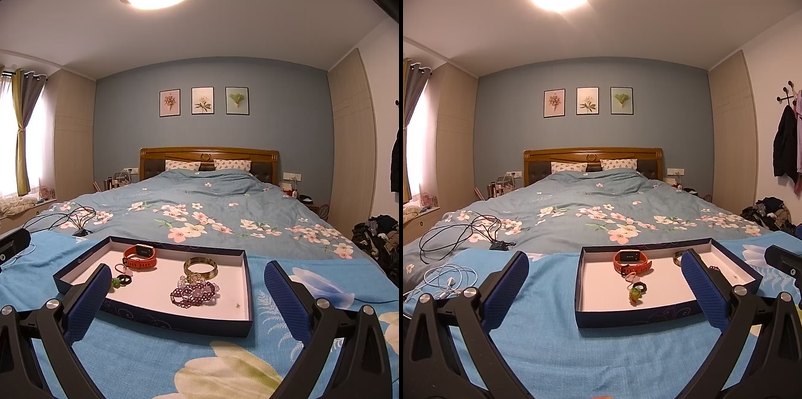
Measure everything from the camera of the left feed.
Q1. Estimate how far from the lens the shallow dark blue box at <161, 321> is. Give it in m. No need to be exact.
A1. 0.2

Q2. Please tell me whether the spot at <251, 95> or the spot at <76, 289> is farther from the camera.
A2. spot at <251, 95>

Q3. Estimate how far from the lens the wooden headboard at <208, 155> is. Give it in m. No need to be exact.
A3. 2.3

Q4. Can you see whether the spot at <200, 118> or the spot at <205, 237> is farther from the camera?
A4. spot at <200, 118>

Q5. From the camera, how far is the spot at <208, 141>, in m? No need to be exact.
A5. 2.3

